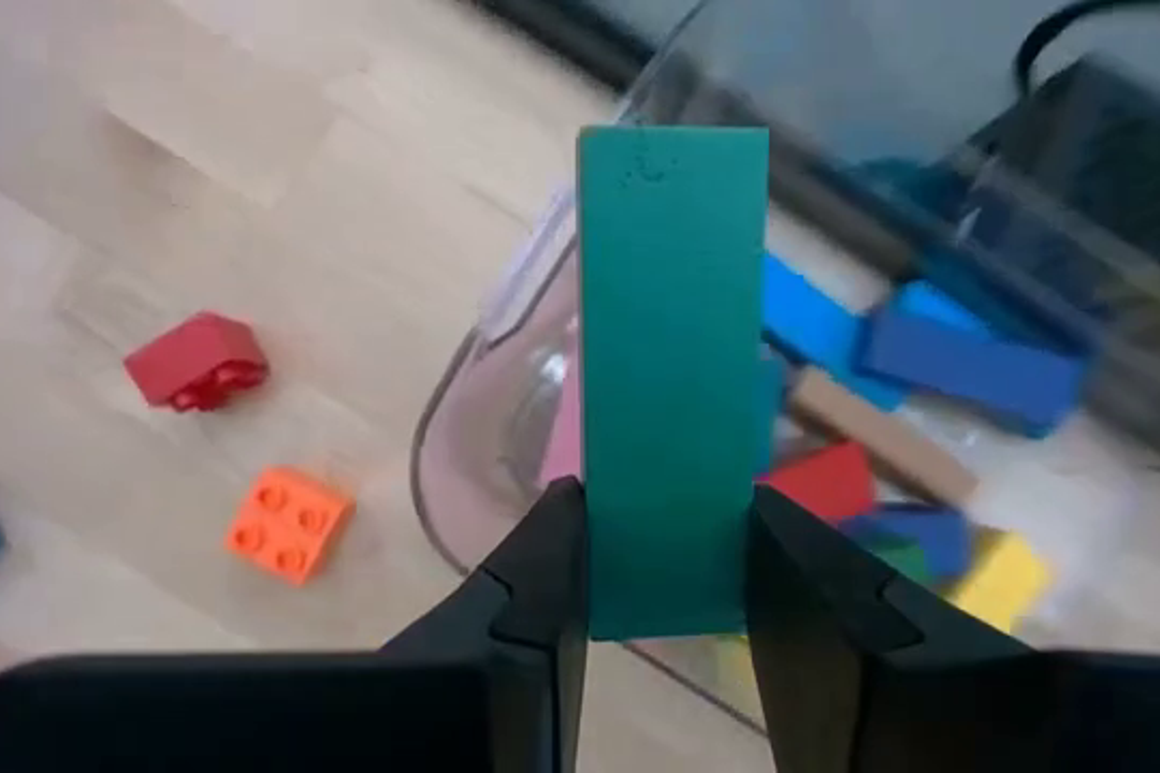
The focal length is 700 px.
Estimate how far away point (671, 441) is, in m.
0.090
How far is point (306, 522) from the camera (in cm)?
24.2
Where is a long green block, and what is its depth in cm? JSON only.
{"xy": [671, 179], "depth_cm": 8.2}
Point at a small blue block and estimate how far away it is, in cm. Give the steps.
Position in the image: (1019, 378)
Opposite edges: (866, 345), (1075, 403)
Size in the image = sqrt((1075 - 866)**2 + (403 - 345)**2) = 217 px
Physical size ~ 7.8 cm
Distance from the camera = focal length * physical size / size in the image = 700 * 7.8 / 217 = 25.2 cm
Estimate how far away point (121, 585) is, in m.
0.257
